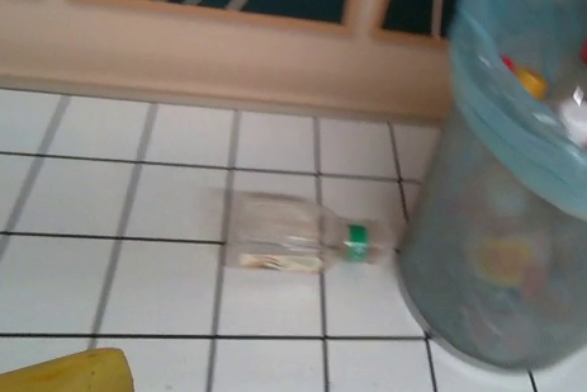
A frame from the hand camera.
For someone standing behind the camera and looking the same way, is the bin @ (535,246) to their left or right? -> Right.
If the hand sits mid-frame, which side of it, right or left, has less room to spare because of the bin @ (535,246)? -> Right.
